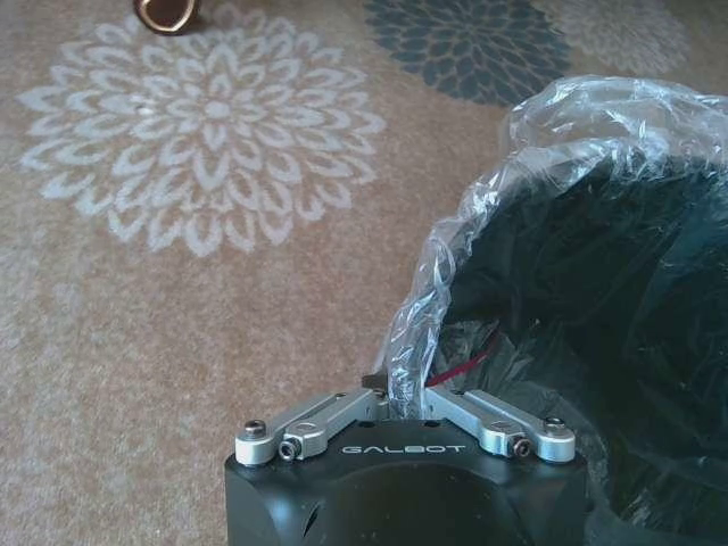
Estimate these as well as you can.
(1) Which is farther away in this picture, point (29,104) or the liner at (455,249)?
Solution: point (29,104)
(2) What's the z-distance of point (55,30) from the camera?
Solution: about 60.0cm
(3) Which is the closer of the two, point (325,192) or point (660,52)?
Solution: point (325,192)
(4) How far is point (519,56) located from the liner at (455,249)?
Solution: about 74.4cm
(5) How far off is point (340,427) from whoever took this picture?
Solution: about 14.5cm
(6) In this picture, how far from the camera is point (447,273)?
Solution: about 17.0cm
(7) distance camera point (519,56)
Solution: about 77.1cm
